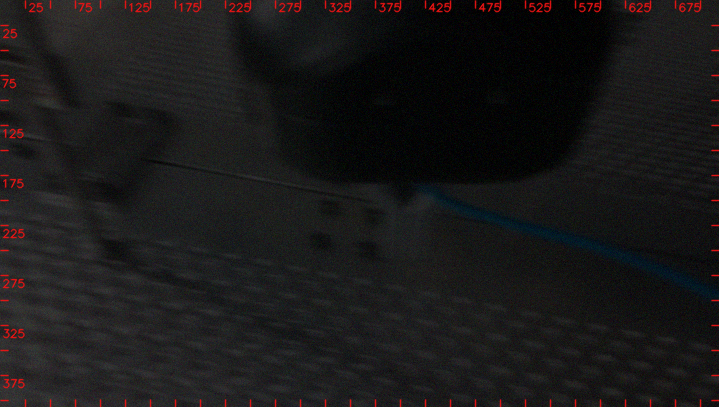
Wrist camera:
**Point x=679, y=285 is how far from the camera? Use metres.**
It's 0.328 meters away.

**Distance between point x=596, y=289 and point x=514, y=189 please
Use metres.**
Straight line: 0.092 meters.

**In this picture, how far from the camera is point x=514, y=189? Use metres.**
Roughly 0.377 meters from the viewpoint.

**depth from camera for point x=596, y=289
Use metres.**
Its depth is about 0.321 meters.

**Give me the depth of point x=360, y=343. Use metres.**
0.279 meters, roughly.

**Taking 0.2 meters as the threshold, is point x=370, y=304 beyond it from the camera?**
Yes

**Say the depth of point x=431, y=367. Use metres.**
Depth: 0.274 meters.

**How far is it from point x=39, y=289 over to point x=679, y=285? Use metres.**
Straight line: 0.380 meters.

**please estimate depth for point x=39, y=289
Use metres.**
Maybe 0.283 meters.

